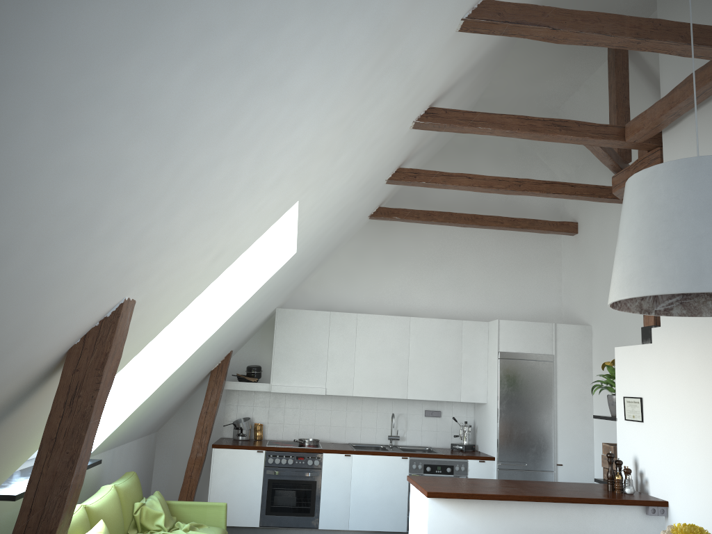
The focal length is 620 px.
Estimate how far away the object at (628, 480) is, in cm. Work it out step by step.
Edge pixels: (627, 466), (628, 494)
Real size: about 20.7 cm
Size in pixels = sqrt((628 - 627)^2 + (494 - 466)^2) = 28 px
Distance from the camera = focal length * real size / size in pixels = 620 * 20.7 / 28 = 458.4 cm
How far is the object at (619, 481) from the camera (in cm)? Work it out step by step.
Edge pixels: (619, 465), (619, 493)
Real size: about 20.1 cm
Size in pixels = 493 - 465 = 28 px
Distance from the camera = focal length * real size / size in pixels = 620 * 20.1 / 28 = 445.1 cm
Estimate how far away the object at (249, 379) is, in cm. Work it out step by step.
Edge pixels: (236, 376), (259, 378)
Real size: about 25.8 cm
Size in pixels = sqrt((259 - 236)^2 + (378 - 376)^2) = 23 px
Distance from the camera = focal length * real size / size in pixels = 620 * 25.8 / 23 = 695.5 cm
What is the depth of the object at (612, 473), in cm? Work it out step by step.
Edge pixels: (610, 451), (611, 491)
Real size: about 29.3 cm
Size in pixels = sqrt((611 - 610)^2 + (491 - 451)^2) = 40 px
Distance from the camera = focal length * real size / size in pixels = 620 * 29.3 / 40 = 454.1 cm
